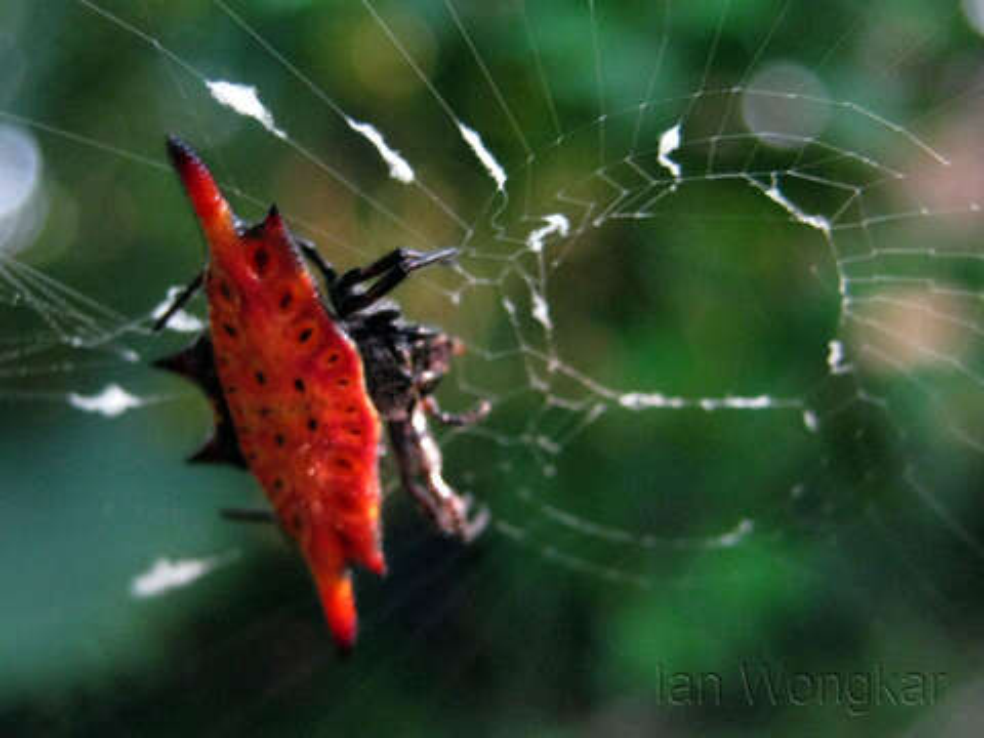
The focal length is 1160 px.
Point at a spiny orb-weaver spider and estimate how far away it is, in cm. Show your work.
Position in the image: (318, 388)
Opposite edges: (175, 138), (384, 568)
Size in pixels = sqrt((384 - 175)^2 + (568 - 138)^2) = 478 px
Physical size ≈ 1.1 cm
Depth = focal length * physical size / size in pixels = 1160 * 1.1 / 478 = 2.7 cm
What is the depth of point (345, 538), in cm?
3.1
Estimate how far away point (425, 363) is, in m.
0.03
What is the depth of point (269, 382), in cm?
2.6
